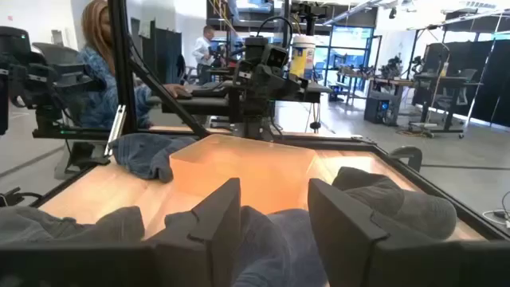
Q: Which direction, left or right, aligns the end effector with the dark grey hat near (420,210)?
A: To bring the tool in line with the dark grey hat near (420,210), nudge it right.
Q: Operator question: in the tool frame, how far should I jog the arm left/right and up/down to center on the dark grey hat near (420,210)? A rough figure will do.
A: To center the dark grey hat near (420,210) on the tool axis, the gripper moves 0.25 metres to the right and 0.19 metres down.
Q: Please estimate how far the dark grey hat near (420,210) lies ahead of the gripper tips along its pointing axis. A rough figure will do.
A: Along where the gripper points, the separation between its tips and the dark grey hat near (420,210) is 0.25 metres.
